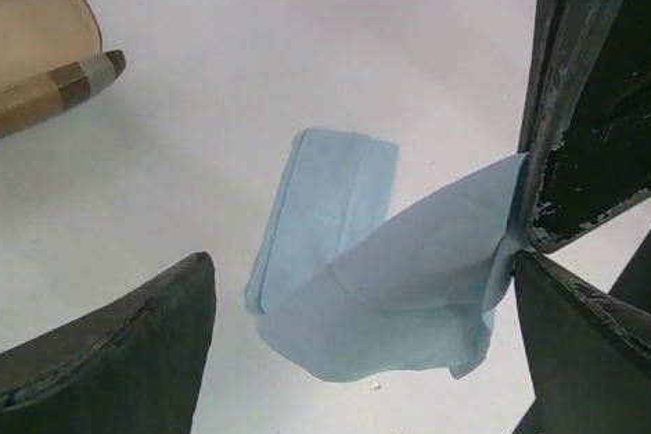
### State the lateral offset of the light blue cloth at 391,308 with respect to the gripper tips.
0.8 cm right

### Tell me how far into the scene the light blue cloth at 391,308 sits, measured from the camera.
~17.9 cm

